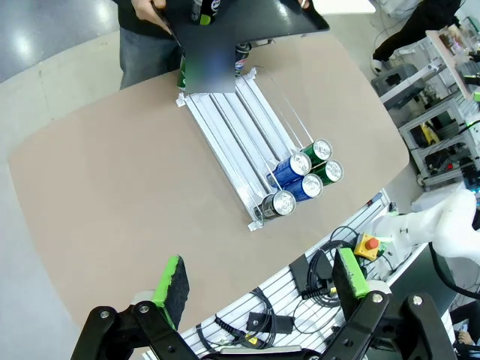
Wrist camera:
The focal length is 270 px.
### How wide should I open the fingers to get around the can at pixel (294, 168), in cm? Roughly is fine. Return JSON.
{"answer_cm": 5}

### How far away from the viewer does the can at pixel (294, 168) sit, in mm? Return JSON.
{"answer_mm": 564}

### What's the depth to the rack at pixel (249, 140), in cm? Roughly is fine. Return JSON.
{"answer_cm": 70}

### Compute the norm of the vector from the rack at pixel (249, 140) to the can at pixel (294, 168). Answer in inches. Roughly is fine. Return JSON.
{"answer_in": 7}

